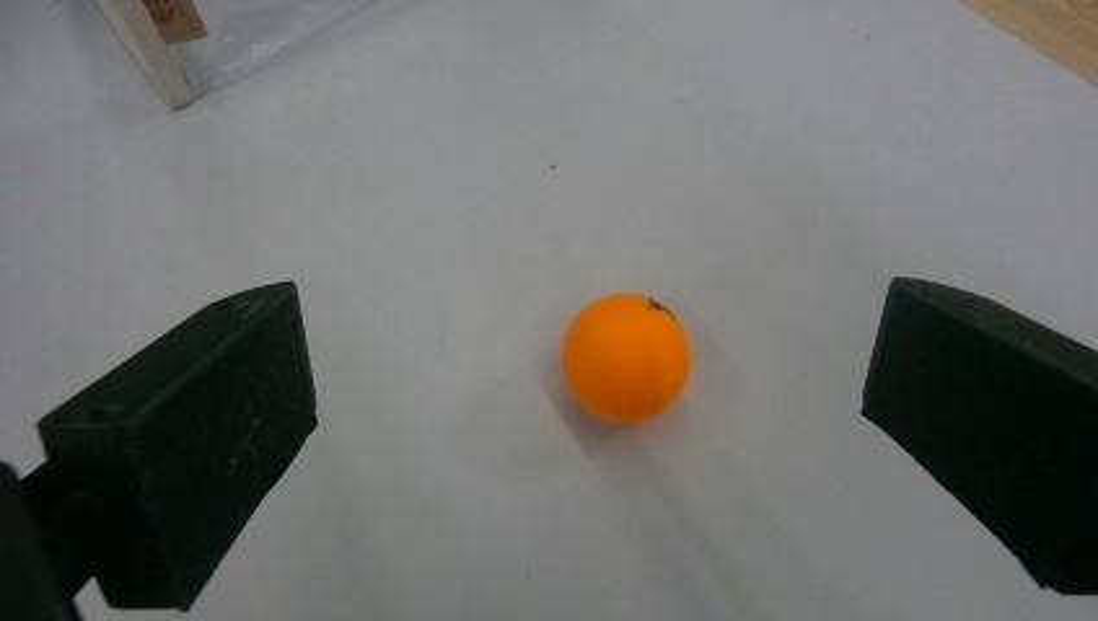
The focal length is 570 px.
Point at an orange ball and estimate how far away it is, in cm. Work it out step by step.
Pixel: (627, 342)
Opposite edges: (563, 357), (690, 357)
Apparent size = 690 - 563 = 127 px
Real size: about 3.8 cm
Distance from the camera = focal length * real size / apparent size = 570 * 3.8 / 127 = 17.1 cm
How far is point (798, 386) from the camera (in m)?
0.192
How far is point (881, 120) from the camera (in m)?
0.240
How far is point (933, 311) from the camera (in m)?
0.075
